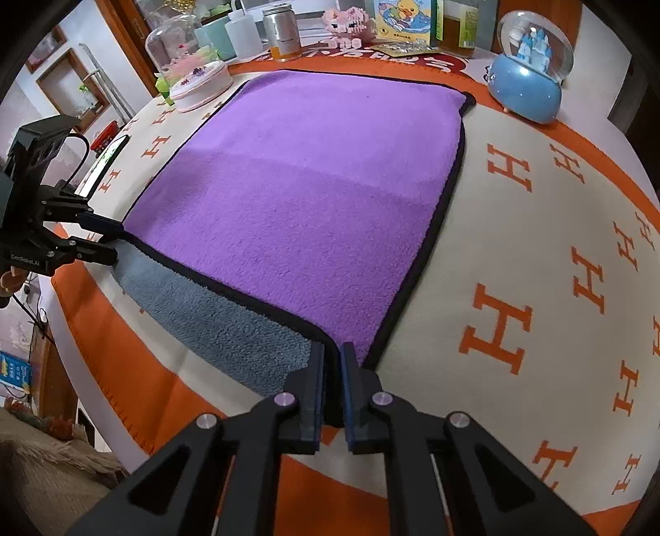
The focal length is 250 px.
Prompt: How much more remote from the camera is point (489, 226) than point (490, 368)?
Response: 3.0cm

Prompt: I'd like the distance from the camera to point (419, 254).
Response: 14.5cm

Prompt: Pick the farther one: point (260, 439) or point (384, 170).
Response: point (384, 170)

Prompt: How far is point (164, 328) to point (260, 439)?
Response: 14.4cm

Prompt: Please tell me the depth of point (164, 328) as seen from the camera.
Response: 15.6cm

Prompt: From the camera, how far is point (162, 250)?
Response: 17.8cm

